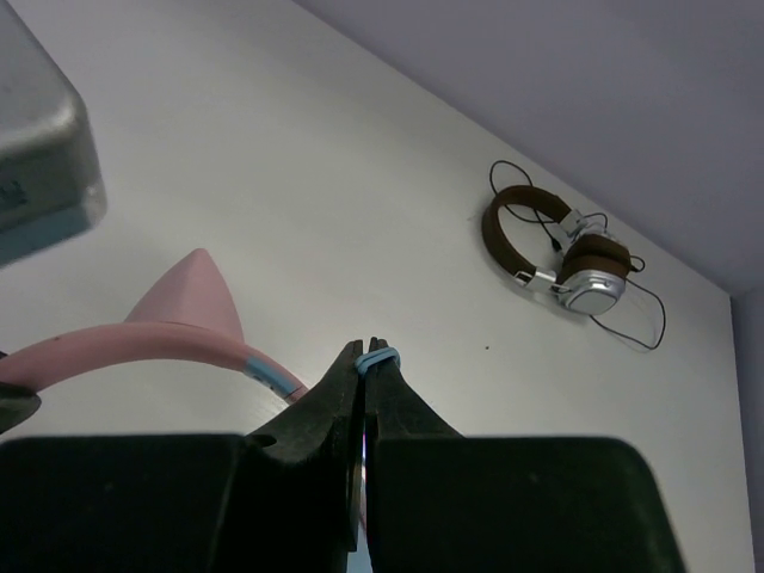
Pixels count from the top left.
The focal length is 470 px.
Query: Which way does the headphones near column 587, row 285 slide in the picture if it's pulled away from the cat ear, left or right?
Result: right
Query: If this photo were flipped horizontally, which side of the cat ear would the headphones appear on, right or left?
Result: left
Query: First claim: the cat ear is nearer the camera than the headphones. Second claim: the headphones is nearer the camera than the cat ear. Which is false, the first claim or the second claim?
Result: the second claim
